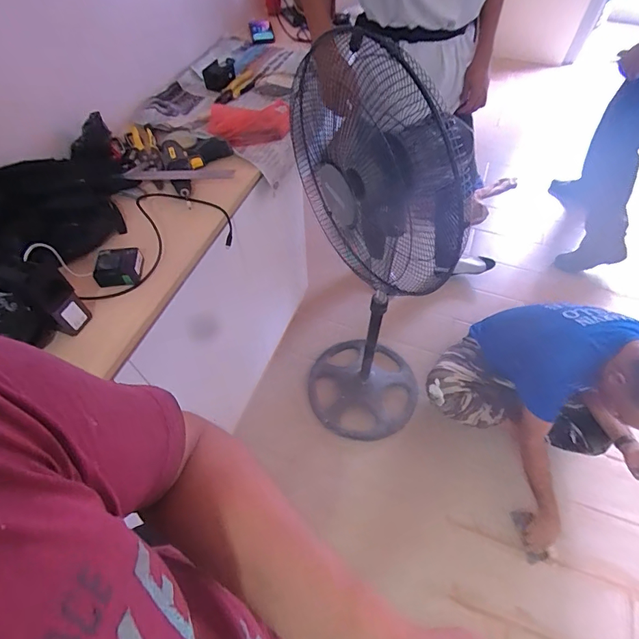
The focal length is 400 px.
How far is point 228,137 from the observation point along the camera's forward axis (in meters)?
1.046

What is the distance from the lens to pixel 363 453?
147.0cm

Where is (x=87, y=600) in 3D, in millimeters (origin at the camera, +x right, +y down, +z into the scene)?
(-102, 123, 176)

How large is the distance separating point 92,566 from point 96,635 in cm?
2.7

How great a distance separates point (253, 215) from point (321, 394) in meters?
0.758

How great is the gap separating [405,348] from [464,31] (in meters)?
1.183

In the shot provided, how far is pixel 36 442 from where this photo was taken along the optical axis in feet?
0.601

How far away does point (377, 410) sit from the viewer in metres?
1.529

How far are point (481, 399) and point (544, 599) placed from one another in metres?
0.620

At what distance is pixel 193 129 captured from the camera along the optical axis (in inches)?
42.21

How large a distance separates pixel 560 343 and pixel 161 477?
122.9cm

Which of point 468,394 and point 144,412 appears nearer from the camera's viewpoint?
point 144,412

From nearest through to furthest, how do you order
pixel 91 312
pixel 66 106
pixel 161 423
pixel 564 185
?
pixel 161 423 → pixel 91 312 → pixel 66 106 → pixel 564 185

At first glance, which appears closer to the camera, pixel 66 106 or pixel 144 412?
pixel 144 412

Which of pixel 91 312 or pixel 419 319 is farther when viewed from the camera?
pixel 419 319

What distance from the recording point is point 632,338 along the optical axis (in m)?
1.061

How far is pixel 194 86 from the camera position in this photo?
51.26 inches

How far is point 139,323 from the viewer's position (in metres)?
0.804

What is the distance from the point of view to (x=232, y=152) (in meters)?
1.042

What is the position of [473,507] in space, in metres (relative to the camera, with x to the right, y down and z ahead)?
(0.504, 0.617, 1.319)

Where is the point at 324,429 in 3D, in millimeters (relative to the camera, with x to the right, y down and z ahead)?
(20, 418, 1529)

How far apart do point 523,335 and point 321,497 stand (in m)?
0.876

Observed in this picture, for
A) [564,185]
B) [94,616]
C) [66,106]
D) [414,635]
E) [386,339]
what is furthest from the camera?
[564,185]
